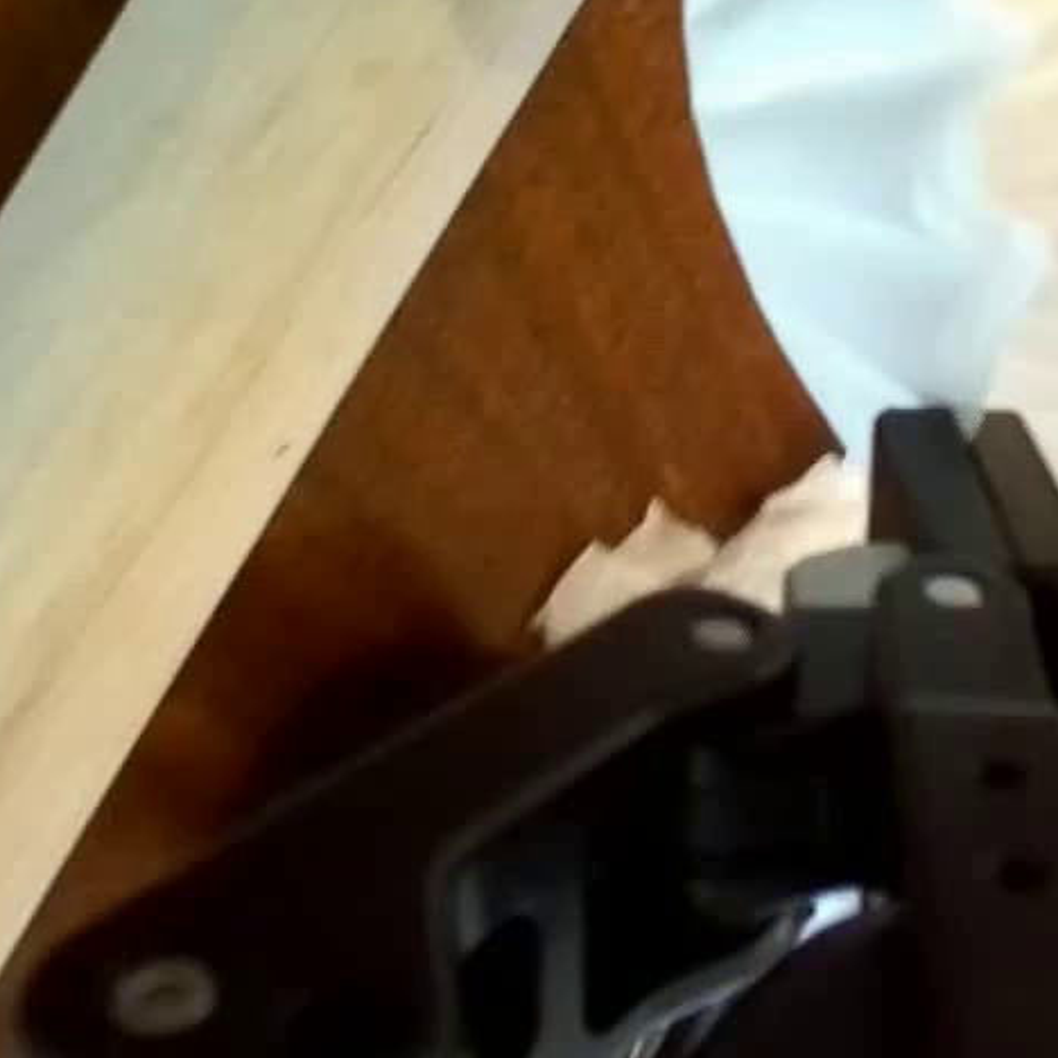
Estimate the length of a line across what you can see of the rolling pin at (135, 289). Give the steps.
True size ≈ 5.4 cm
Endpoints: (2, 209), (331, 407)
Size in the image = √((331 − 2)² + (407 − 209)²) = 384 px
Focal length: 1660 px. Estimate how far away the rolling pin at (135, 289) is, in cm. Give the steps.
Distance = focal length × true size / size in the image = 1660 × 5.4 / 384 = 23.3 cm
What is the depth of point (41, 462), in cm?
22.7
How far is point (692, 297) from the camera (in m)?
0.39
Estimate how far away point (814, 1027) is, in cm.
8.6
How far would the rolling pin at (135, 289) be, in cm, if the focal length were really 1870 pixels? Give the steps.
Distance = focal length × true size / size in the image = 1870 × 5.4 / 384 = 26.3 cm
